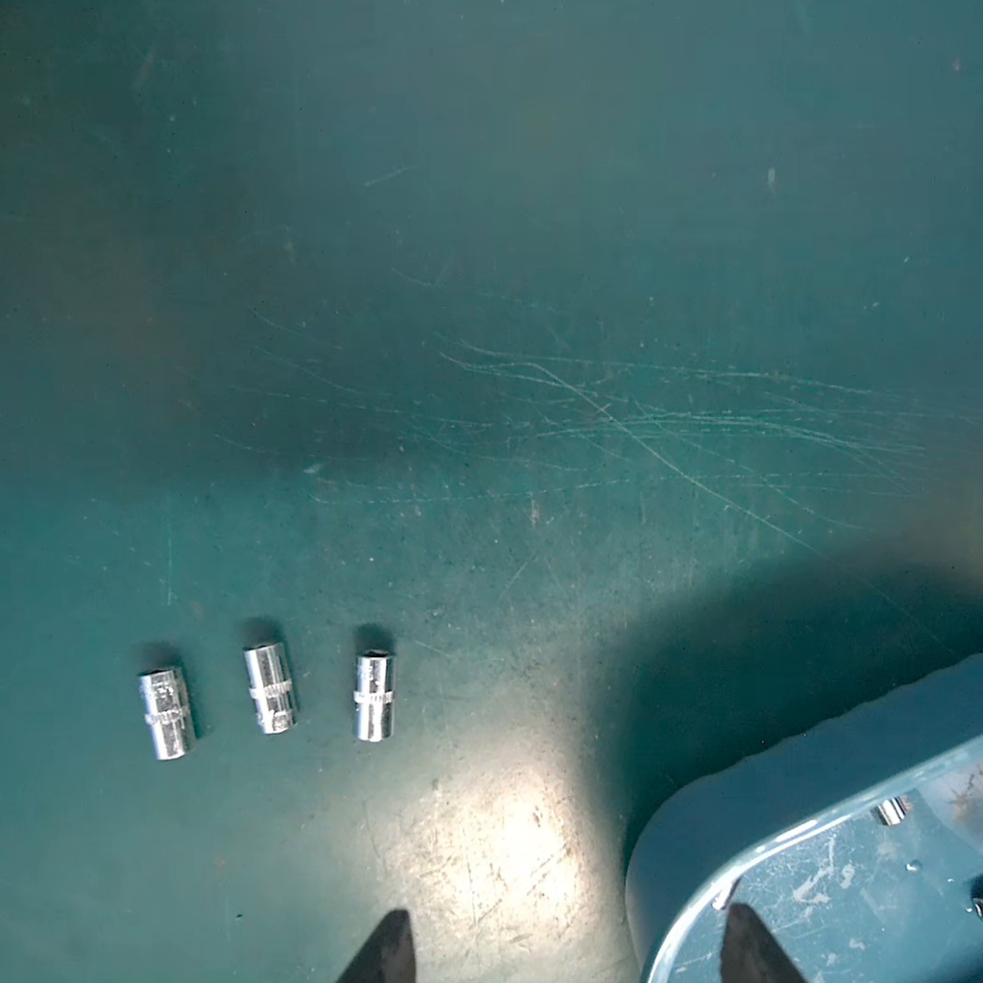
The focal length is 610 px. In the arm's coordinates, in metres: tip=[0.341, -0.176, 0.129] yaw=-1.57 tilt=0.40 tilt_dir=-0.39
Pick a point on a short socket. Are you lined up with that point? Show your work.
Short socket: at (375, 665)
Spot straight below the gripper: (518, 667)
Offset right in the image ≈ -0.045 m
Offset up in the image ≈ 0.005 m
Image right, in the arm's axes = (cos(yaw), sin(yaw)) = (cos(-1.57), sin(-1.57)) = (0.001, -1.000)
Image up, in the arm's axes = (-sin(yaw), cos(yaw)) = (1.000, 0.001)
Move = offset right * image right + offset up * image up = -0.045 * (0.001, -1.000) + 0.005 * (1.000, 0.001) = (0.005, 0.045) m
New position = tip + move = (0.341, -0.176) + (0.005, 0.045) = (0.346, -0.131) m
Distance to move = sqrt(0.005^2 + 0.045^2) = 0.045 m
Lined up (within 0.02 m)? 0.045 >= 0.02, so no
